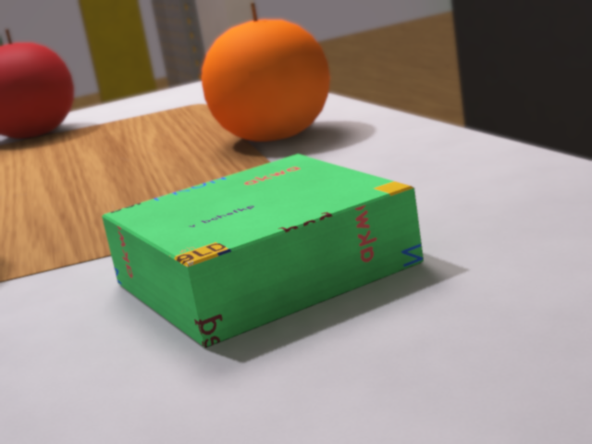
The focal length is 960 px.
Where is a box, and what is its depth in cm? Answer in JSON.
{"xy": [263, 244], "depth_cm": 29.7}
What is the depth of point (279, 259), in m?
0.301
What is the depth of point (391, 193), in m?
0.318
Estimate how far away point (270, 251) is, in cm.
29.9
